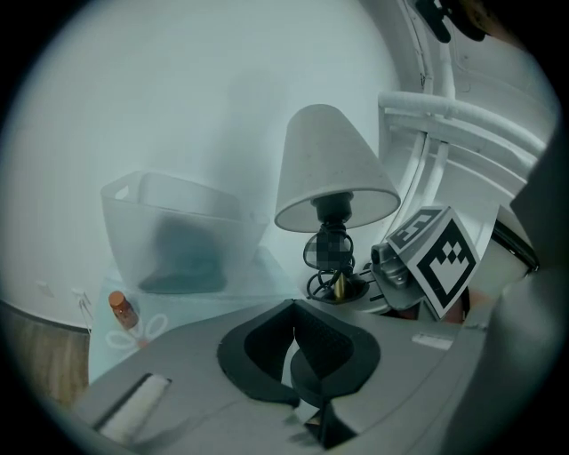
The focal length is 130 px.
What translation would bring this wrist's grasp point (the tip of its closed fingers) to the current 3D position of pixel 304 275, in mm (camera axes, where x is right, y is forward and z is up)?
(148, 981, -358)

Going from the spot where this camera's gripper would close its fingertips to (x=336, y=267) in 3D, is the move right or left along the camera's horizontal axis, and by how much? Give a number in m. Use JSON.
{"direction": "right", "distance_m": 0.053}

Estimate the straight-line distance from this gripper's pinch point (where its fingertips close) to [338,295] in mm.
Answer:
72

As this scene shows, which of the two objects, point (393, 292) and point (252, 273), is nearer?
point (393, 292)

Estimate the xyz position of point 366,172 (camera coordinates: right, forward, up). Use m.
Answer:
(0.072, 0.105, 0.049)

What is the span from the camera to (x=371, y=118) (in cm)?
71.0

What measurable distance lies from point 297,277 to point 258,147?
3.098 feet

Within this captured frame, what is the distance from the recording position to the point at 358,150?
0.118 m

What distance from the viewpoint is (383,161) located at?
1.015 m

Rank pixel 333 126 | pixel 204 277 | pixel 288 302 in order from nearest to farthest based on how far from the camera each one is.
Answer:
pixel 288 302, pixel 333 126, pixel 204 277

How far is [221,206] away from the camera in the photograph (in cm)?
48.4

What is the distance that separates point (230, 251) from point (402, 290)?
311mm

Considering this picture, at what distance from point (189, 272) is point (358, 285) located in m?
0.326

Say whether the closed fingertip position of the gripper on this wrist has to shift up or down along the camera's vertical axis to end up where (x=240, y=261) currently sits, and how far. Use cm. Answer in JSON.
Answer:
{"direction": "down", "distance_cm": 3.7}

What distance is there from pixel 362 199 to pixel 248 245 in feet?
0.859

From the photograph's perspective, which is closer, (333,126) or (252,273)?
(333,126)

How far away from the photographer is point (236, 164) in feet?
1.463

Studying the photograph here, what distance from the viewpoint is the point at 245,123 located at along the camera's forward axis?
39.1 cm

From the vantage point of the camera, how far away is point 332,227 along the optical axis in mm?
164

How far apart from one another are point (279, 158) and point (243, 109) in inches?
9.11

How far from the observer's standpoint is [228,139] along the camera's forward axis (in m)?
0.388

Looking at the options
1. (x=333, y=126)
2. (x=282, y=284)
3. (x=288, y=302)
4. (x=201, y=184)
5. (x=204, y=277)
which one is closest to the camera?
(x=288, y=302)

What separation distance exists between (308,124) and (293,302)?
0.662 ft

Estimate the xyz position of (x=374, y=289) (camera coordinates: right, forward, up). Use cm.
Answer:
(9.9, 12.6, -6.9)

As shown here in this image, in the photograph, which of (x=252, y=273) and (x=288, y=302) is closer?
(x=288, y=302)

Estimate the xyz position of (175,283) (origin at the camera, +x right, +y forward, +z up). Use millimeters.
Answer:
(-256, 247, -130)

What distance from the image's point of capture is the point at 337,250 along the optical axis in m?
0.157
